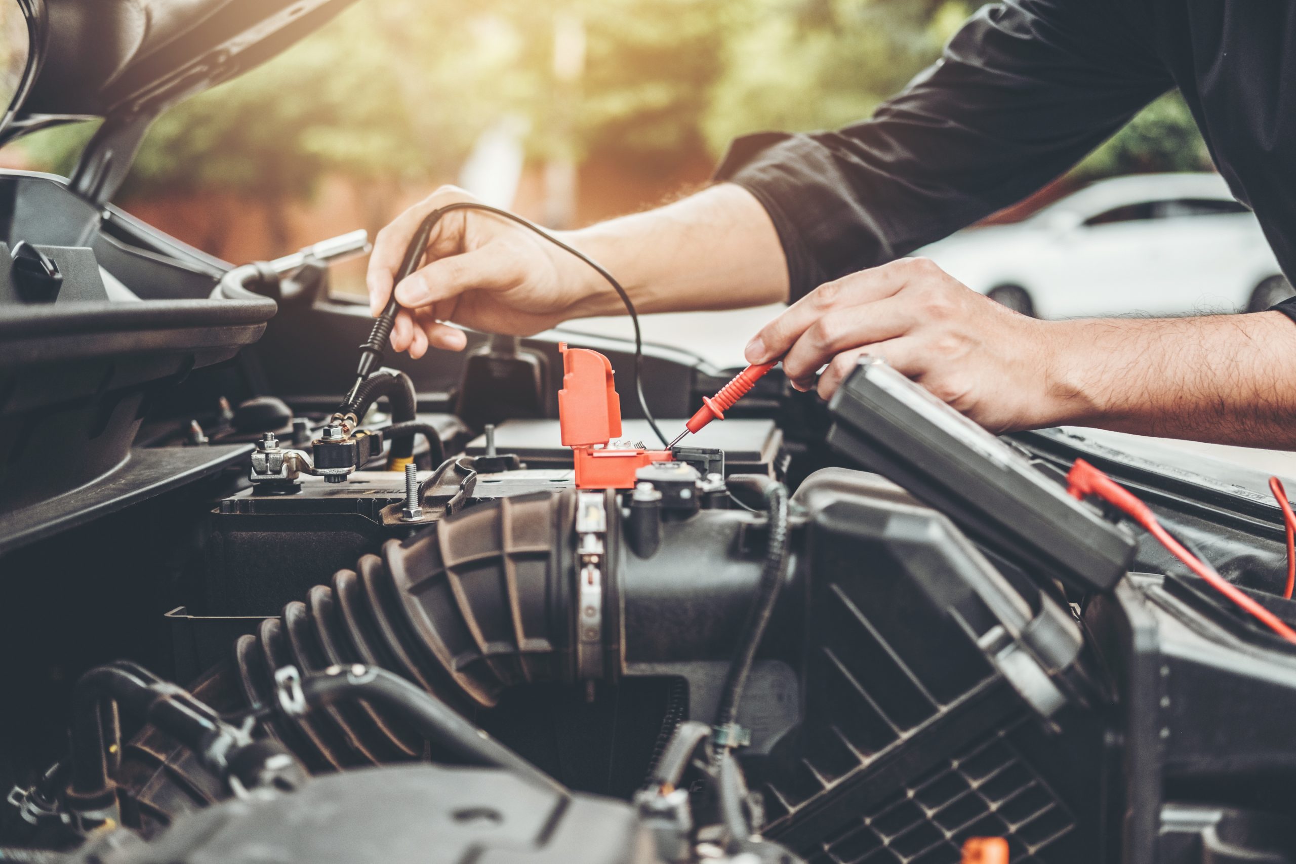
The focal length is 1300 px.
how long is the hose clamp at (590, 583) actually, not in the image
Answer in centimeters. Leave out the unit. 8
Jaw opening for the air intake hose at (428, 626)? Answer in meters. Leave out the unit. 0.08
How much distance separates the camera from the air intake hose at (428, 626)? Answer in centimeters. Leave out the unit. 59
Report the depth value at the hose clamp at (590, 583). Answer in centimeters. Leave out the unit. 59
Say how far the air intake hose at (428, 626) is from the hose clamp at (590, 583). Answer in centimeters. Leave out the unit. 8
